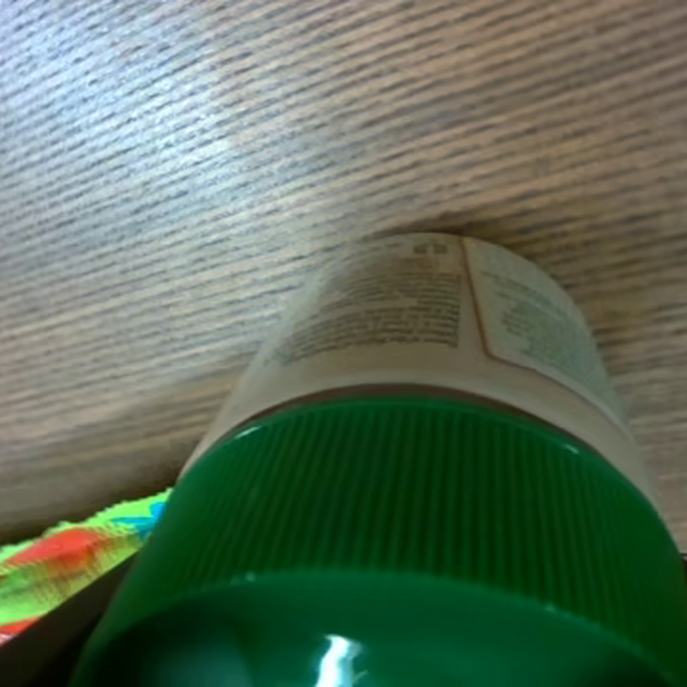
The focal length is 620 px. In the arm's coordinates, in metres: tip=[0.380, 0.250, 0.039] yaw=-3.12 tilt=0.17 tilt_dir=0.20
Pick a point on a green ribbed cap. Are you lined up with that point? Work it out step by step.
Green ribbed cap: pixel (415, 516)
Where the gripper would land: (447, 395)
Gap right in the image ≈ 0.005 m (measured parallel to the ground, though from here the point appears left of the landing spot)
Gap up in the image ≈ 0.033 m (measured parallel to the ground, though from here the point appears below the landing spot)
Image right, in the arm's axes = (cos(yaw), sin(yaw)) = (cos(-3.12), sin(-3.12)) = (-1.000, -0.022)
Image up, in the arm's axes = (-sin(yaw), cos(yaw)) = (0.022, -1.000)
Move = gap right * image right + gap up * image up = 0.005 * (-1.000, -0.022) + 0.033 * (0.022, -1.000) = (-0.004, -0.033) m
Goal = tip + move = (0.380, 0.250) + (-0.004, -0.033) = (0.376, 0.217) m
Distance to move = sqrt((-0.004)^2 + (-0.033)^2) = 0.033 m
Lined up (within 0.02 m)? 0.033 >= 0.02, so no
